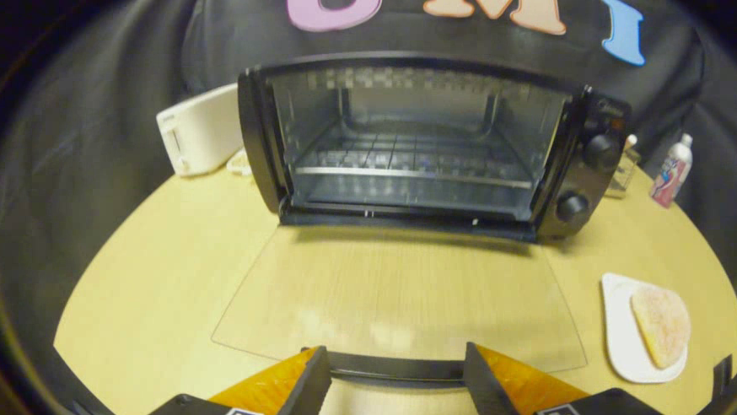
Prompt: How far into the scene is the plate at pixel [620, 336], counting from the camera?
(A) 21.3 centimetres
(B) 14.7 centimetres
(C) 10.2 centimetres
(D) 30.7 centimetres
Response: B

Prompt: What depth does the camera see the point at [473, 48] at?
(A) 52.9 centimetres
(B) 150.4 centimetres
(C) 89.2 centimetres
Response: A

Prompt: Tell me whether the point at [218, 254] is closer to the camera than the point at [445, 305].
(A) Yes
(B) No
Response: B

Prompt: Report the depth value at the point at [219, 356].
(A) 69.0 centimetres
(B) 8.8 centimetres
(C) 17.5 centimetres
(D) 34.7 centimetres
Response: C

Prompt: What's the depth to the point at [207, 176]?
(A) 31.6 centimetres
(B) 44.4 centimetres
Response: B

